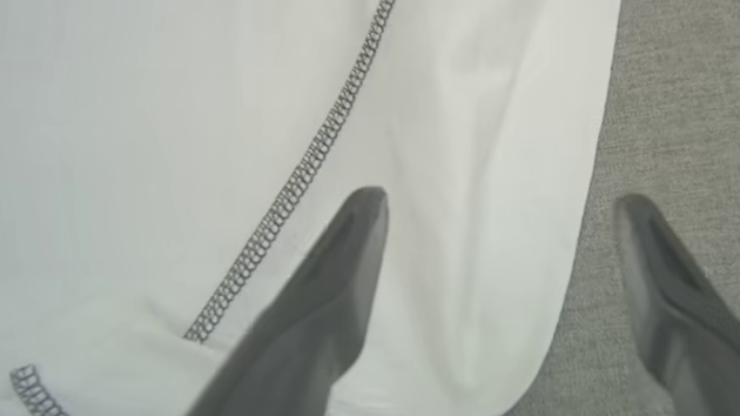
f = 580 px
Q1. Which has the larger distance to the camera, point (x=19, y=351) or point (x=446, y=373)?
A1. point (x=19, y=351)

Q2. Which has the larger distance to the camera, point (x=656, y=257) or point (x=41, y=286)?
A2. point (x=41, y=286)

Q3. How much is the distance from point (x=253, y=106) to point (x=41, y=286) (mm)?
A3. about 91mm

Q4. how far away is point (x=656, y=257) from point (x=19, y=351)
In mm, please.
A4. about 201mm

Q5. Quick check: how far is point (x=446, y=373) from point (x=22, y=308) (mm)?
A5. about 145mm

